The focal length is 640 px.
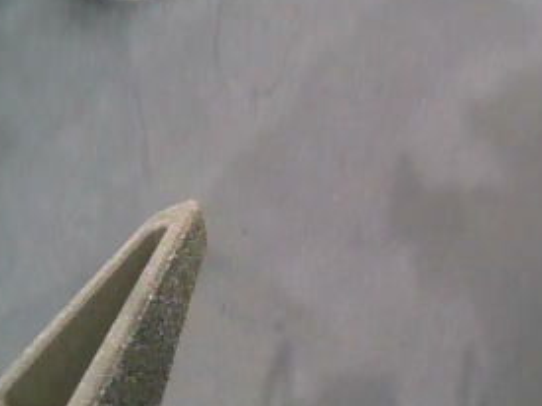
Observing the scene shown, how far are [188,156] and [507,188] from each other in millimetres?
189

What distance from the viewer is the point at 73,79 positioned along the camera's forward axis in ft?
1.354

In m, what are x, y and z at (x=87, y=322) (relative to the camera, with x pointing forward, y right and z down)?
(0.099, -0.026, 0.018)

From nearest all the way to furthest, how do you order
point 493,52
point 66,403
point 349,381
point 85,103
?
1. point 66,403
2. point 349,381
3. point 493,52
4. point 85,103

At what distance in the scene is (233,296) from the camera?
37.1 centimetres

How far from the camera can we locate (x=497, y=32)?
38.6 centimetres

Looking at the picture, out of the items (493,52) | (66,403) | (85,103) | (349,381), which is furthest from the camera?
(85,103)

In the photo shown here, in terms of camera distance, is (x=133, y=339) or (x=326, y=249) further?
(x=326, y=249)

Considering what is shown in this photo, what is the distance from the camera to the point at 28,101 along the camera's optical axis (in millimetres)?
413

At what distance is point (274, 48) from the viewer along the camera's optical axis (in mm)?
402

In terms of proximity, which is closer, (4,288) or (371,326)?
(371,326)

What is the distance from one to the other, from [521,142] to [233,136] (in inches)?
6.77

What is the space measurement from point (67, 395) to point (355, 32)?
13.52 inches

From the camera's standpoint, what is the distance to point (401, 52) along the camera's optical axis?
1.284ft

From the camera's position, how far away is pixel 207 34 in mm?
409

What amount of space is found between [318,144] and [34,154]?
165mm

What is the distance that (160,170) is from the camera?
393mm

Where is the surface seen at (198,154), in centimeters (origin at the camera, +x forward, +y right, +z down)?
(39.3, -4.1, -2.8)

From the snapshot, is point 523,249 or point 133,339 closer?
point 133,339

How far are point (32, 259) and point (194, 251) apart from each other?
0.950 feet

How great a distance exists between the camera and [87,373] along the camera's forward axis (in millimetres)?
88

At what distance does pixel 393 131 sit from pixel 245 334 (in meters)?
0.147

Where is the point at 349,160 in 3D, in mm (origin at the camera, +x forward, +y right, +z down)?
(380, 47, -25)
